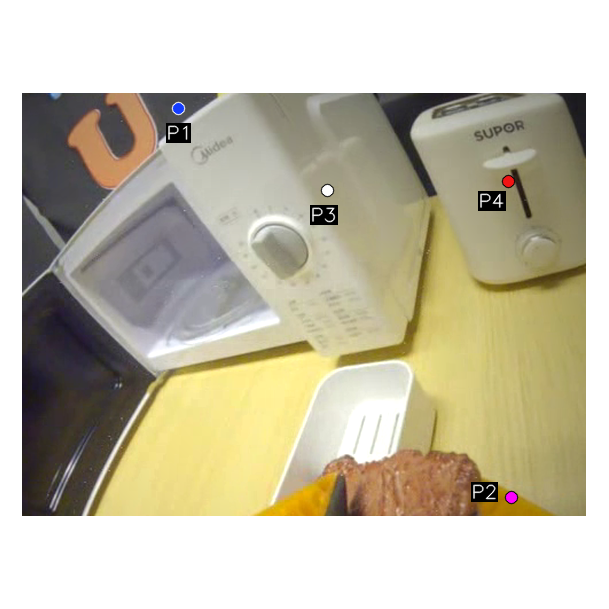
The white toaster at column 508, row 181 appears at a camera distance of 0.208 meters.
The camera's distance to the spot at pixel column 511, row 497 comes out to 0.097 meters.
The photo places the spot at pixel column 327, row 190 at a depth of 0.224 meters.
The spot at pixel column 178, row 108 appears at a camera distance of 0.681 meters.
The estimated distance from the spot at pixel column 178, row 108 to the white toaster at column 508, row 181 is 0.764 meters.
